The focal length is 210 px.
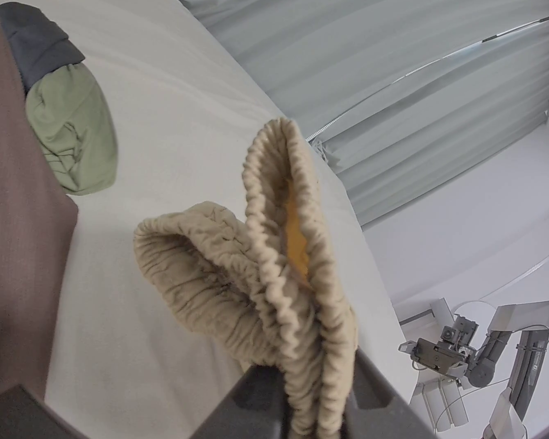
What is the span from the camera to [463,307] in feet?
5.678

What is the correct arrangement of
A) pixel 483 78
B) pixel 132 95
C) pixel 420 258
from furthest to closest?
1. pixel 420 258
2. pixel 483 78
3. pixel 132 95

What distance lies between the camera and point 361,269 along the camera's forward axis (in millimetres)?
805

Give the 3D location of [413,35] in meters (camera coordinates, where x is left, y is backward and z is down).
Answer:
(-0.701, -0.755, -1.007)

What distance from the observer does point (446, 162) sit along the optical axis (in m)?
1.528

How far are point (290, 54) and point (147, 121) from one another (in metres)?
0.956

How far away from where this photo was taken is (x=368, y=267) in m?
0.945

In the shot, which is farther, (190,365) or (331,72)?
(331,72)

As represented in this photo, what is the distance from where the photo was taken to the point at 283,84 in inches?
40.54

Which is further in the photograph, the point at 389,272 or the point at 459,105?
the point at 389,272

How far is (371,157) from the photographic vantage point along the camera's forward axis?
1.510 metres

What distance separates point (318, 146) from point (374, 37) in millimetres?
760

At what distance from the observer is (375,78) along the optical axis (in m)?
0.988

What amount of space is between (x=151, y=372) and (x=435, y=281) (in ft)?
7.922

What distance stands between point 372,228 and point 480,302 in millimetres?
1613

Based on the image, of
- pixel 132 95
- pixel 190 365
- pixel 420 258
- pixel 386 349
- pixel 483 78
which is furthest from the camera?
pixel 420 258

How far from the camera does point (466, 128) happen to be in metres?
1.229

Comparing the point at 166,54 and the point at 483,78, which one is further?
the point at 483,78

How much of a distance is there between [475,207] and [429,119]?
1134mm

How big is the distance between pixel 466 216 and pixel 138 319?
8.058 ft

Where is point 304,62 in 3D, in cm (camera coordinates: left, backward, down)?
(-12.7, -93.1, -80.4)

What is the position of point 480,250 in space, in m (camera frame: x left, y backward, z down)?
(-1.991, -1.468, 0.316)

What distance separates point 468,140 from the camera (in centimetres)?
132.1
